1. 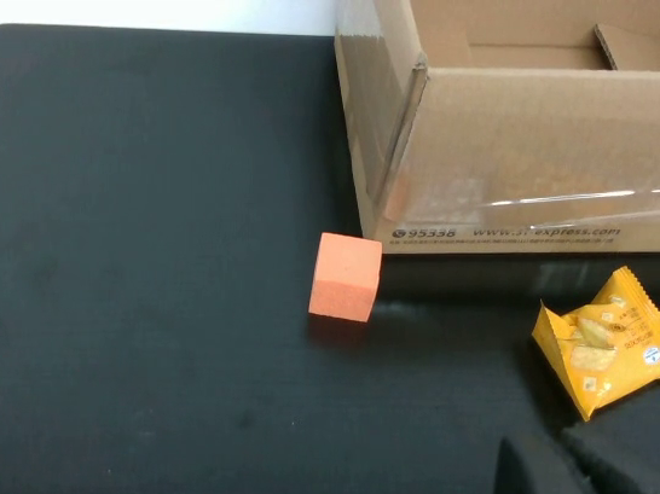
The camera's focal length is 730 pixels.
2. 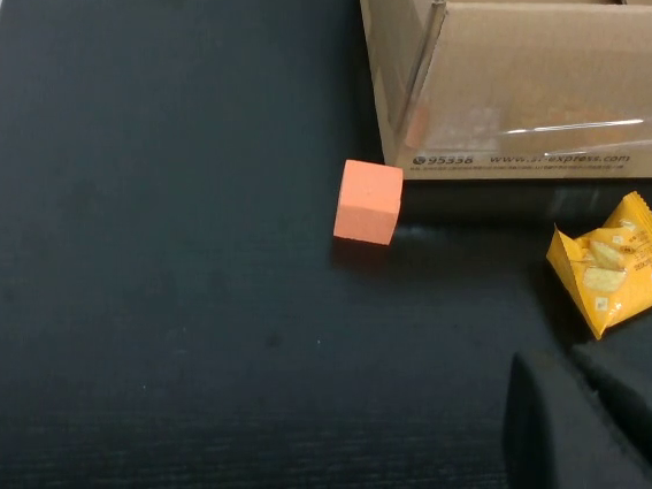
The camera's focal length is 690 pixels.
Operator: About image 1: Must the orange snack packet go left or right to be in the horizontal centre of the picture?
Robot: left
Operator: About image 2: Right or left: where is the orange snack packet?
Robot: right
